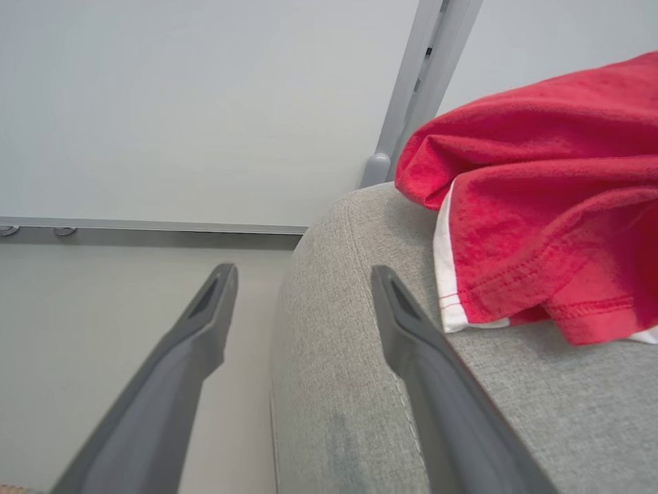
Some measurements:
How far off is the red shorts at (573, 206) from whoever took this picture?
0.147 metres, roughly.
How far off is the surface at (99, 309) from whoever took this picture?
0.499 metres, roughly.
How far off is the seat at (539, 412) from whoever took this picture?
0.146 metres, roughly.
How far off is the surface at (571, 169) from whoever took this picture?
0.142 metres, roughly.
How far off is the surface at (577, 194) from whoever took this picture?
0.145 metres, roughly.
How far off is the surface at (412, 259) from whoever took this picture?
0.213 metres, roughly.
